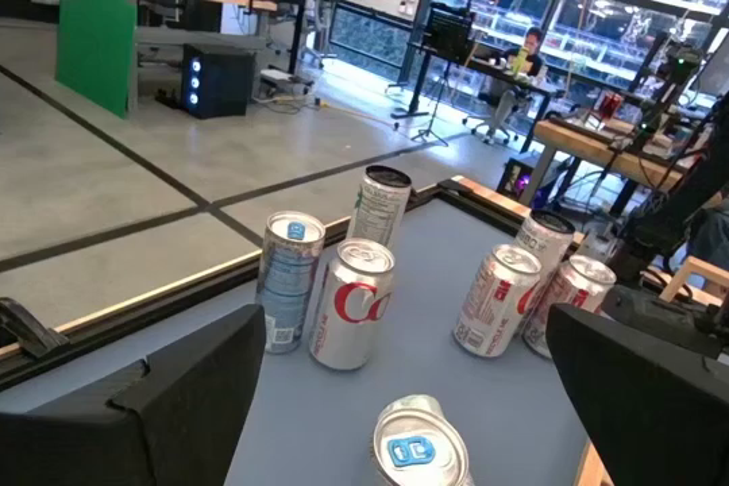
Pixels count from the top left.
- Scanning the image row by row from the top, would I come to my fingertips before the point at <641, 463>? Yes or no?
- Yes
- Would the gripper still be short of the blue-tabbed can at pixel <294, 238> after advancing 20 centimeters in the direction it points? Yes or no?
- Yes
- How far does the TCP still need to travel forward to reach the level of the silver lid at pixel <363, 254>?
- 28.4 centimeters
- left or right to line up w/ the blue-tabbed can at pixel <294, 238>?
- Left
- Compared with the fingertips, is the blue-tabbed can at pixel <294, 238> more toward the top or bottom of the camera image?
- Top
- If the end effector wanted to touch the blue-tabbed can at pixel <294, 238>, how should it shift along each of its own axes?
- 7.3 centimeters to the left; 6.7 centimeters down; 26.6 centimeters forward
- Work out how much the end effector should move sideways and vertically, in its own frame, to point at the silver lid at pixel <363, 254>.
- 1.3 centimeters to the left; 8.9 centimeters down
